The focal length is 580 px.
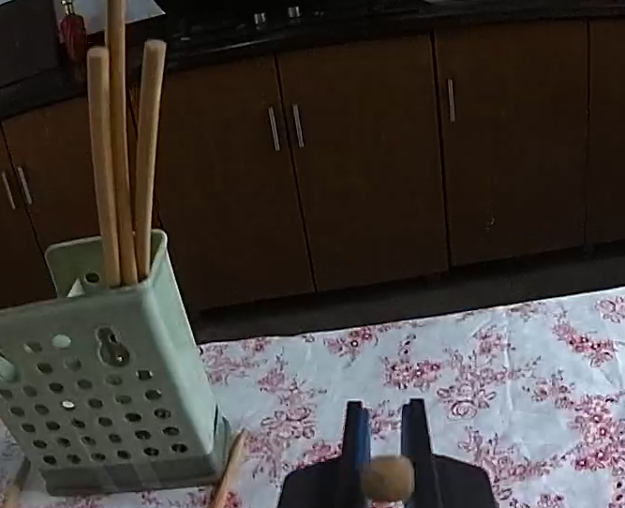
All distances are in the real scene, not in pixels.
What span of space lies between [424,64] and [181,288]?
0.874 metres

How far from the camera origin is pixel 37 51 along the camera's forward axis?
1722 mm

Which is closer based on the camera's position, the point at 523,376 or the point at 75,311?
the point at 75,311

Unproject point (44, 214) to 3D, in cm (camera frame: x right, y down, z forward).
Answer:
(-73.7, -11.3, 145.7)

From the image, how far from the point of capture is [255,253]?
153.5cm

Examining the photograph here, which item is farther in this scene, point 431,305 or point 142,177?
point 431,305

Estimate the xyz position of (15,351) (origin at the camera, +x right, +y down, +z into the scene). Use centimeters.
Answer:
(-15.6, 4.9, 27.0)

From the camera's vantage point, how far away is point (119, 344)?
277 mm

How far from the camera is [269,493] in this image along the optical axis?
30.9 centimetres

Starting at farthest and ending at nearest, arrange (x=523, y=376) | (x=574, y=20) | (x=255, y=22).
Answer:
1. (x=255, y=22)
2. (x=574, y=20)
3. (x=523, y=376)

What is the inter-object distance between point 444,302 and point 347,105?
586 mm

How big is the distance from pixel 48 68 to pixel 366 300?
4.305ft

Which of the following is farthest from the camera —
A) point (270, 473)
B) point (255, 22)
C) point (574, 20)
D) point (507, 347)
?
point (255, 22)

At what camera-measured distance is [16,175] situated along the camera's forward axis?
140.3cm

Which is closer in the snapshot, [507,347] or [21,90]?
[507,347]

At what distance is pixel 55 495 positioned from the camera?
0.327m

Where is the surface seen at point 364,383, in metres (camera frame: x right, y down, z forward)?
(0.034, 0.087, 0.381)

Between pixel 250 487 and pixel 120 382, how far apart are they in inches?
3.89

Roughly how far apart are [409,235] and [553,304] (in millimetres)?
1102

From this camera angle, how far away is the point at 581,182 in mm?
1449

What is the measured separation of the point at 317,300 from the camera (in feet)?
5.416

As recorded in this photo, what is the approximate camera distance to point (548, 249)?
1546 millimetres

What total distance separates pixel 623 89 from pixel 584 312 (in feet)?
3.936
